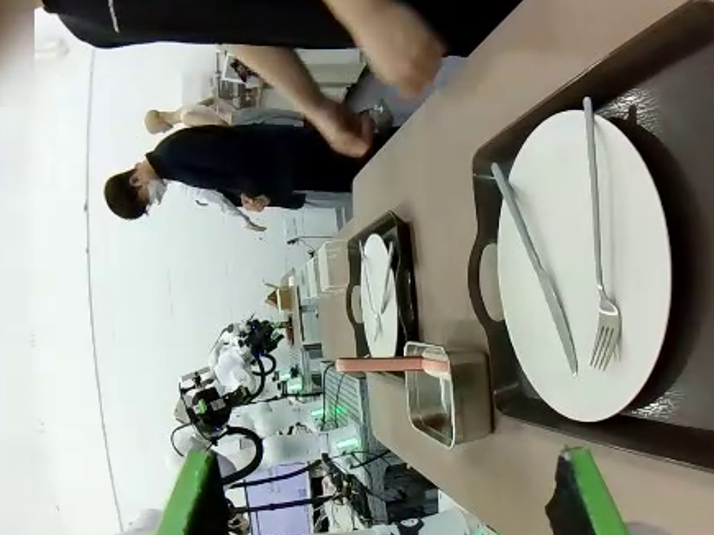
Q: As seen in the photo, which lies farther from the camera: pixel [601, 532] or pixel [73, 365]?
A: pixel [73, 365]
Q: How far is pixel [509, 64] to pixel [601, 532]? A rough figure will do.
A: 0.6 m
Q: between pixel [509, 64] and pixel [23, 289] which is further from camera
A: pixel [23, 289]
Q: i need the depth for pixel [270, 240]
A rough figure will do.
A: 4.2 m
Q: Could you estimate how far pixel [35, 396] is from the camera? A rough figure will do.
A: 3.7 m
Q: Depth reading at pixel [27, 417]? A rough figure will do.
A: 3.7 m
